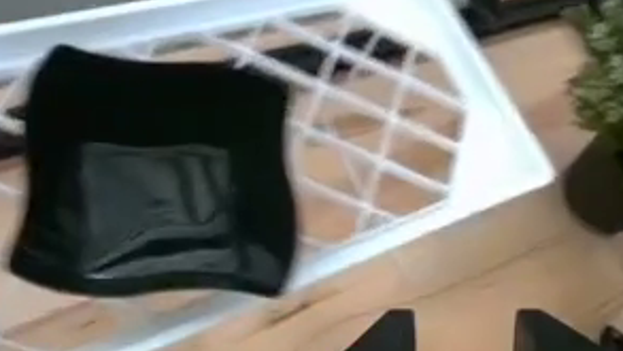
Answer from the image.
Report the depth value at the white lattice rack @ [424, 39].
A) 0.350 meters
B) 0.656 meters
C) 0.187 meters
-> A
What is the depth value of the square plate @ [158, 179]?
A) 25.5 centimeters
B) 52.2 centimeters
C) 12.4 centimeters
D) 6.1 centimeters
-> A
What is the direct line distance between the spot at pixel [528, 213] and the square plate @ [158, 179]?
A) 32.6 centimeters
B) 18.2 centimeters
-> A
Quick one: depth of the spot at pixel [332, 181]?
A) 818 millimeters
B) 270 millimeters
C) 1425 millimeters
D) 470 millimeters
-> D
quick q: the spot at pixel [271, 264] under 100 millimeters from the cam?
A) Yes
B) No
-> B
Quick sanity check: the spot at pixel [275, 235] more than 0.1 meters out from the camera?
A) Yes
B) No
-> A
